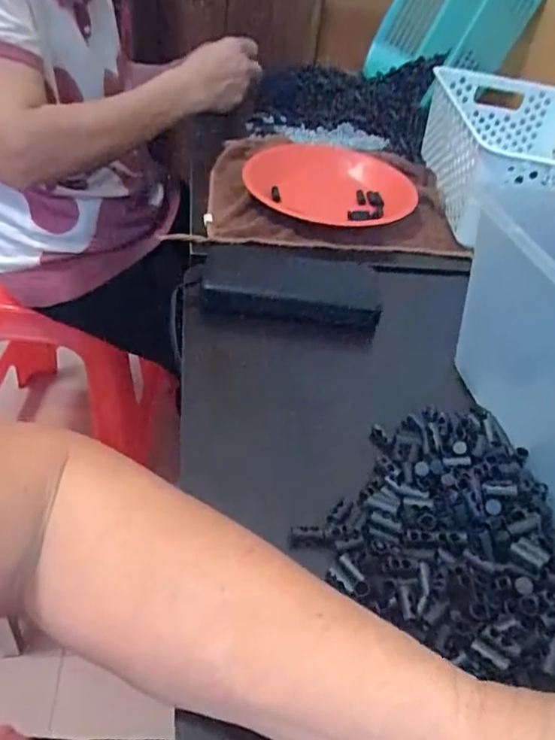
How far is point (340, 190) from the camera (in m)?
0.669
